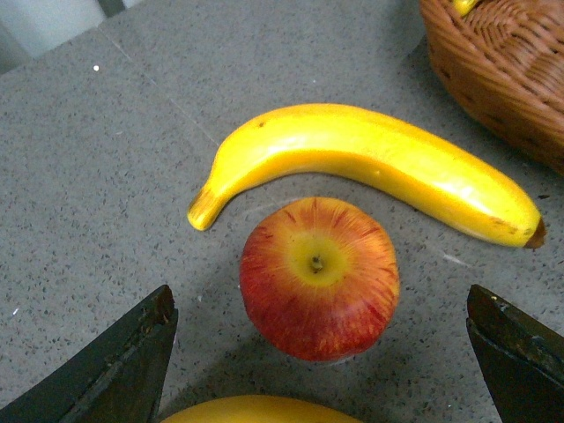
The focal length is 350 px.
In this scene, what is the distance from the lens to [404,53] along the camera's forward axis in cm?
27.5

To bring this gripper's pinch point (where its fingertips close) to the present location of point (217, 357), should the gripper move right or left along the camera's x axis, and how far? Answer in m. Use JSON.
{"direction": "left", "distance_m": 0.043}

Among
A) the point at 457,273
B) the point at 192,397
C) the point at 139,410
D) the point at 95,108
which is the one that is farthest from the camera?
the point at 95,108

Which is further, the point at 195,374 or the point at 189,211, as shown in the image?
the point at 189,211

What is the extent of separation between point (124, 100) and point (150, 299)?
0.23 m

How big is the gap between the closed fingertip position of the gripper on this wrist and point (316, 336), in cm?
3.2

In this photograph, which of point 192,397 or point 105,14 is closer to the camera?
point 192,397

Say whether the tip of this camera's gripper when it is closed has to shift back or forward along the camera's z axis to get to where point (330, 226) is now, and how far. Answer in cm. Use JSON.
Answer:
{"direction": "forward", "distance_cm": 3.9}

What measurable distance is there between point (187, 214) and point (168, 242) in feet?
0.07

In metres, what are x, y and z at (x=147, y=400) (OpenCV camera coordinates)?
(-0.032, 0.044, 0.083)

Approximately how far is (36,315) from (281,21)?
284mm

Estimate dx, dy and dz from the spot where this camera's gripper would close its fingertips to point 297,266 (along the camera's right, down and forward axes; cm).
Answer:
(-0.3, -0.2, 3.5)

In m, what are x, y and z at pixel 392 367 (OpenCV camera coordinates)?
(0.056, 0.076, 0.176)

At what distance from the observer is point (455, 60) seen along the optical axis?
0.19m

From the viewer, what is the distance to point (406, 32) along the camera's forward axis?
0.29m

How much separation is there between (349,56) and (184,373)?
0.822ft

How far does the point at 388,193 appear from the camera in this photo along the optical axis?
219 mm

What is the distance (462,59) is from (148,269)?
211 mm

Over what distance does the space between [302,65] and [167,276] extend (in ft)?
0.62

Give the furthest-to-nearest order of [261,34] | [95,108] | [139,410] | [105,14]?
[105,14] → [261,34] → [95,108] → [139,410]

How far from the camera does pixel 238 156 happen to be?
0.20 meters

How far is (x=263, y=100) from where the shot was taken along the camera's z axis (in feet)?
0.85

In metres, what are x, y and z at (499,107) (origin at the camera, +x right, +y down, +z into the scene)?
(0.121, -0.061, 0.194)

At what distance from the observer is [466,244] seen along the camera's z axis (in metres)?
0.20

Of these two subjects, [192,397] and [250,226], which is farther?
[250,226]

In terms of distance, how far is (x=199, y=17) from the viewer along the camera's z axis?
31.3 cm

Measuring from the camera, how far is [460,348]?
0.18 meters
